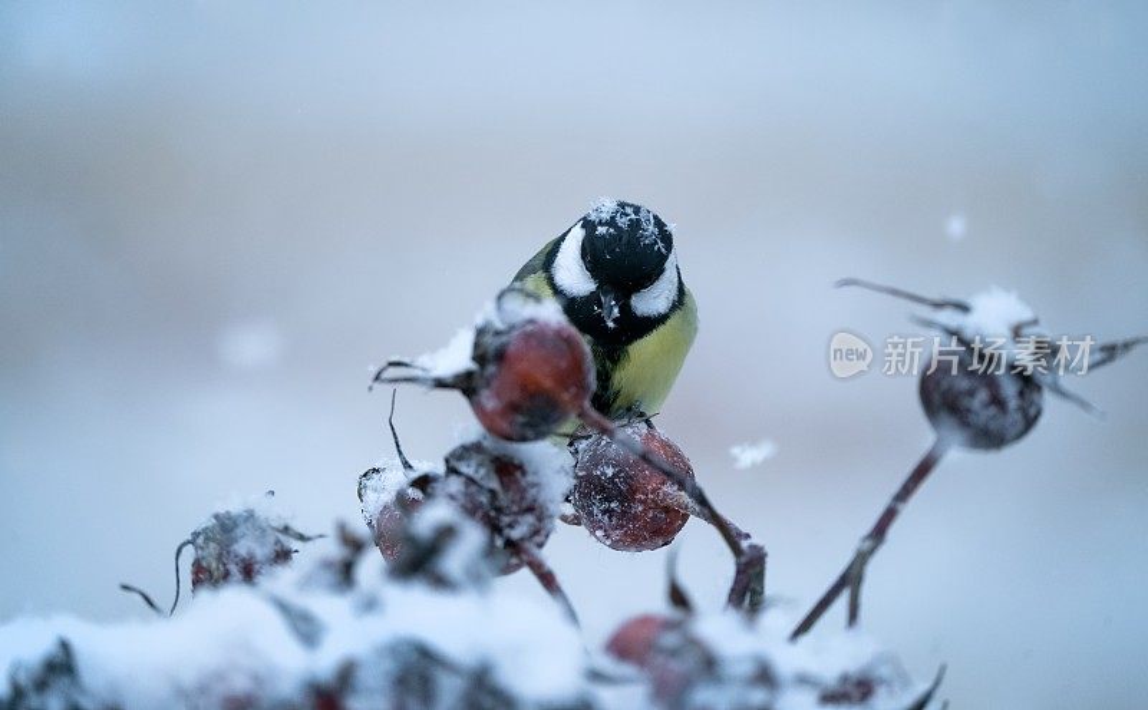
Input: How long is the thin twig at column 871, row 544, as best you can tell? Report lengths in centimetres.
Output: Approx. 4.7 cm
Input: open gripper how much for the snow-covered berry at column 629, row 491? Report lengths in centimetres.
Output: Approx. 2.8 cm
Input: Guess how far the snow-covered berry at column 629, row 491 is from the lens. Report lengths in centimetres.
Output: Approx. 37.3 cm
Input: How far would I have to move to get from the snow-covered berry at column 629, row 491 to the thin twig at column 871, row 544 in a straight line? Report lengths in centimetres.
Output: Approx. 7.7 cm
